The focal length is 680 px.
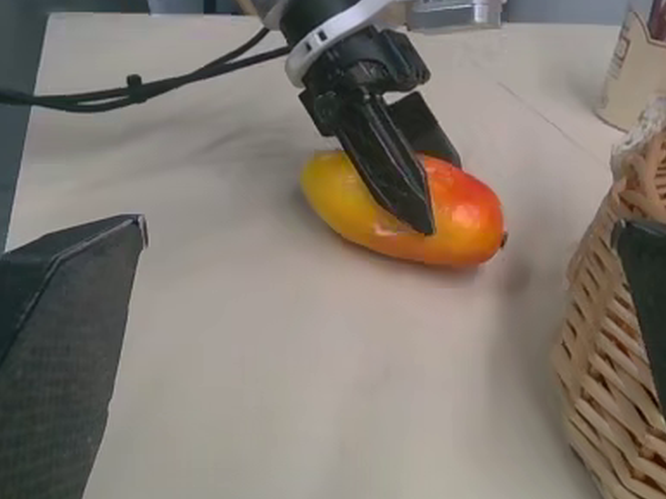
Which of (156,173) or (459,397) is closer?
(459,397)

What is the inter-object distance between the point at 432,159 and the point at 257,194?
10.1 centimetres

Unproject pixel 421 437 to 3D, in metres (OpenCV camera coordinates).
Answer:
(0.033, 0.070, 0.259)

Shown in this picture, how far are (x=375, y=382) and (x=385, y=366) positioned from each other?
11 millimetres

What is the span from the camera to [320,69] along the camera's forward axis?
325mm

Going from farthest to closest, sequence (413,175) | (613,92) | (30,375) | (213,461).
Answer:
(613,92), (413,175), (213,461), (30,375)

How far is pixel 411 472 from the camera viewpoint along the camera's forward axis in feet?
0.807

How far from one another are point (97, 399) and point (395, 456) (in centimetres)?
18.4

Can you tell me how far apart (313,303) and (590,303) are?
4.81 inches

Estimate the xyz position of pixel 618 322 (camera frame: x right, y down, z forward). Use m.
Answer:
(0.095, 0.024, 0.228)

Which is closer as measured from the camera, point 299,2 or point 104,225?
point 104,225

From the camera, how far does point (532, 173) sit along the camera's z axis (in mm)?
448

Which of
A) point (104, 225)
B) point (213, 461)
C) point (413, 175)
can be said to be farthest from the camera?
point (413, 175)

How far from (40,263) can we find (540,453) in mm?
226

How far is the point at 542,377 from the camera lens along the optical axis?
0.958ft

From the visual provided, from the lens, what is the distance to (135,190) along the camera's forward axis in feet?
1.223

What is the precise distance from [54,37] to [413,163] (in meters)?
0.385

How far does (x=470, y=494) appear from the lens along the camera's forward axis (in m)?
0.240

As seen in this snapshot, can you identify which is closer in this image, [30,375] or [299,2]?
[30,375]

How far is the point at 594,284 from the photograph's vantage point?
249 millimetres

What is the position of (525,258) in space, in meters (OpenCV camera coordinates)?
(0.102, 0.004, 0.363)

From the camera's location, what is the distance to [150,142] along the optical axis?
1.369 ft

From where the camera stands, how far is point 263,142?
0.434 meters
